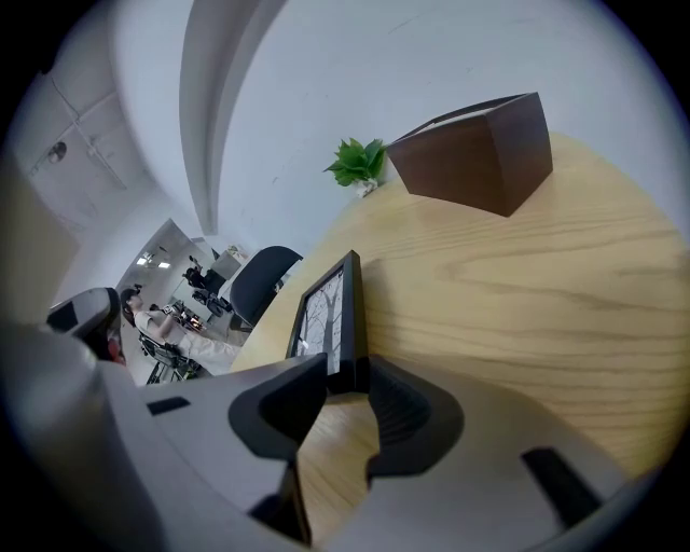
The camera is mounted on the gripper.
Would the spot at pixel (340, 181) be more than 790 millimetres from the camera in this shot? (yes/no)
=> No
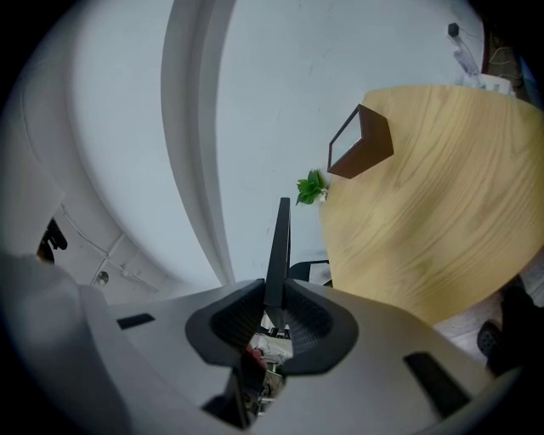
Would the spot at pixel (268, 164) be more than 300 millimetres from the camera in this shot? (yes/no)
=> Yes
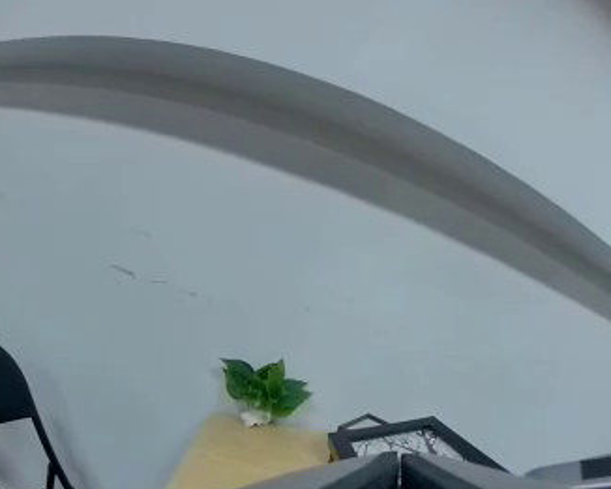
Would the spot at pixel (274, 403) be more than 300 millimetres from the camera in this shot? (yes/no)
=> Yes
